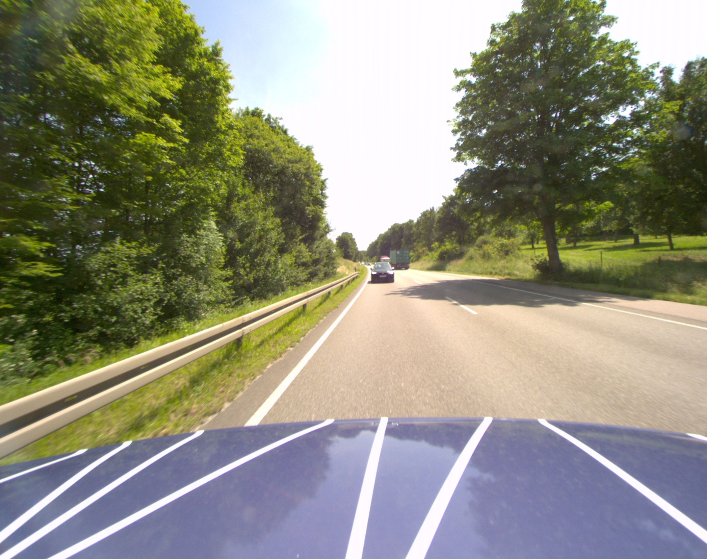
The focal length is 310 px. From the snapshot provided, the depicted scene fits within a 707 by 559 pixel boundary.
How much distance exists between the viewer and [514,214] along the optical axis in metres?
22.1

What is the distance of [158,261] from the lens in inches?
331

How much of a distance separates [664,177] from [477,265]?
2070 cm

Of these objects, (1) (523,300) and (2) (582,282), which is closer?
(1) (523,300)

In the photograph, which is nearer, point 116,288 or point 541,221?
point 116,288

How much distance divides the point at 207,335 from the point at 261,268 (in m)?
7.40

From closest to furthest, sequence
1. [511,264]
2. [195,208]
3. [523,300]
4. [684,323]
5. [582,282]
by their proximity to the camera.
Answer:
1. [684,323]
2. [195,208]
3. [523,300]
4. [582,282]
5. [511,264]

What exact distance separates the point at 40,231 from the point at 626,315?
1333 centimetres

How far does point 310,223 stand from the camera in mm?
21177

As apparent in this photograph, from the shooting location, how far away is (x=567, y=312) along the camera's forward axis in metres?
8.54

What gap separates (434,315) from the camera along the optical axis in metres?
9.31

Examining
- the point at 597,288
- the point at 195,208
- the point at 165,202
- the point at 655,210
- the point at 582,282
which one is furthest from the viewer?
the point at 655,210

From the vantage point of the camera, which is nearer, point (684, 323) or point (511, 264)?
point (684, 323)

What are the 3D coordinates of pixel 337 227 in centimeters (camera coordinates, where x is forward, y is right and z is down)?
(2281, -108, -385)

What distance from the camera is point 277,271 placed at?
546 inches

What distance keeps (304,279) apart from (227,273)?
7.04 metres

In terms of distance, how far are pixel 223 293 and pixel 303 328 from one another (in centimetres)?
556

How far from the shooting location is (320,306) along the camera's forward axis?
38.5 feet

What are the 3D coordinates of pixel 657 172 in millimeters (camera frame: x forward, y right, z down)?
(18461, 20722, -7266)

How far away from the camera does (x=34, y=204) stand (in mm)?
5297

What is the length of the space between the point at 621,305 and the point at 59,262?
14858mm

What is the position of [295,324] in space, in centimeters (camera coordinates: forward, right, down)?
(822, -145, 116)

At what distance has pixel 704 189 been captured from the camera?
17421mm
